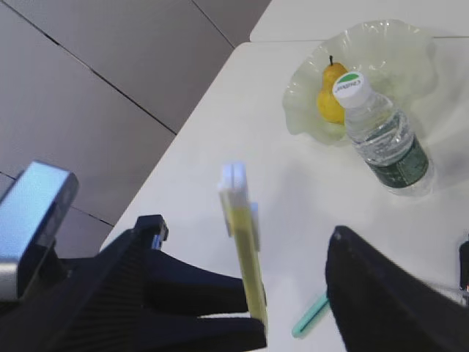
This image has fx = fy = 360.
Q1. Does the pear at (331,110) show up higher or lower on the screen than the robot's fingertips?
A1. higher

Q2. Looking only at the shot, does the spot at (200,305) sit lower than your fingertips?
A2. yes

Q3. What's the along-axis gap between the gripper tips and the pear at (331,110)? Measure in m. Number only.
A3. 0.403

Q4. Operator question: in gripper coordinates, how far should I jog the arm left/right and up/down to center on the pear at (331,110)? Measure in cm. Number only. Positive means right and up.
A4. 15.2, -7.5

